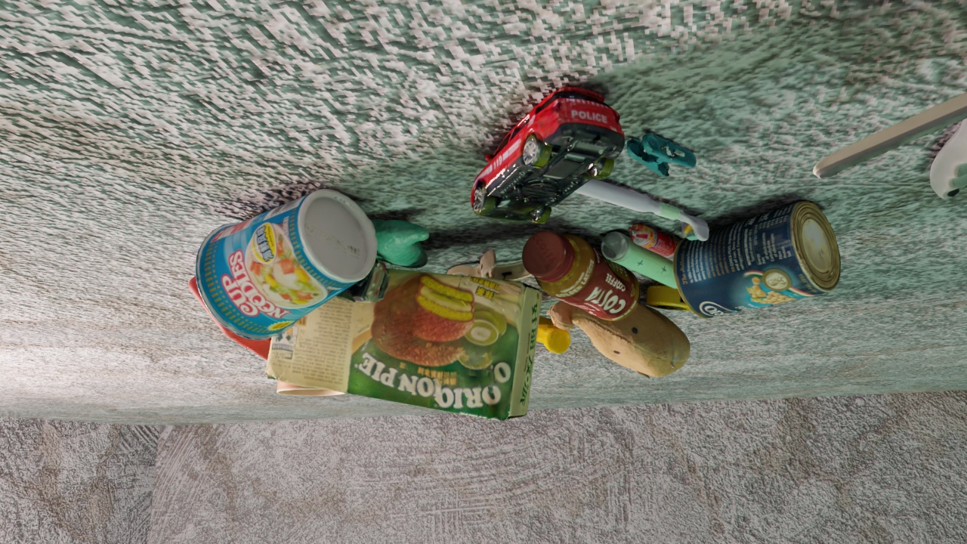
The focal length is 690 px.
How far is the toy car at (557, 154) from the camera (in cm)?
41.0
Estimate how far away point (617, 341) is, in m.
0.76
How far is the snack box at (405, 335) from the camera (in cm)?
61.6
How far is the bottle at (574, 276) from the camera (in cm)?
63.8
